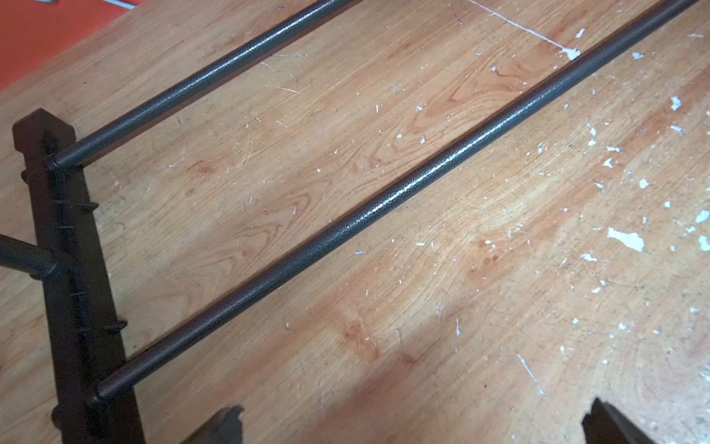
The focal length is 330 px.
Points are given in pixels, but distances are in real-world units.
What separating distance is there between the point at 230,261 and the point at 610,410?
22.5cm

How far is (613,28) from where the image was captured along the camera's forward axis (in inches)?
9.20

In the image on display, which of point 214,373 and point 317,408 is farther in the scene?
point 214,373

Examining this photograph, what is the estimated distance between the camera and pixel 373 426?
0.176 m

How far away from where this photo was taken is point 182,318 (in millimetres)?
236

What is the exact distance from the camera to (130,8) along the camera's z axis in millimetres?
410

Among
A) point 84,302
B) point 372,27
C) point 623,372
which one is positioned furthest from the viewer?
point 372,27

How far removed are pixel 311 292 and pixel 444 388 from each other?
0.097m

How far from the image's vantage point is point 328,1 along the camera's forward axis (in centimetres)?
30.9

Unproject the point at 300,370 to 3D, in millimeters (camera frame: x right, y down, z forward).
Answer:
(-30, 82, 199)

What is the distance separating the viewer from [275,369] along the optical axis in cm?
20.4

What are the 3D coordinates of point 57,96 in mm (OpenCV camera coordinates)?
(-287, -114, 377)

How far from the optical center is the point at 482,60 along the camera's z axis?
0.255 metres

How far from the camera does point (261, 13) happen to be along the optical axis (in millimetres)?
351

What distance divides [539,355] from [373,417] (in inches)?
3.74

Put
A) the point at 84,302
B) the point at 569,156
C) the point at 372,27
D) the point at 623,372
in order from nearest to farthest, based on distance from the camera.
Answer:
the point at 623,372, the point at 569,156, the point at 84,302, the point at 372,27

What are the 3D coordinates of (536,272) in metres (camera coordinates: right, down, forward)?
(0.107, 0.028, 0.182)

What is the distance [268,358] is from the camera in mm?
208

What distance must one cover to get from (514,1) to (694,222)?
0.211 m

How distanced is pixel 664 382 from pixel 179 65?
0.434 metres

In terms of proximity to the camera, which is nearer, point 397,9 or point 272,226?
point 272,226

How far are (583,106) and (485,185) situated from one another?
0.089 meters

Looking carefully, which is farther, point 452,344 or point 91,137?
point 91,137
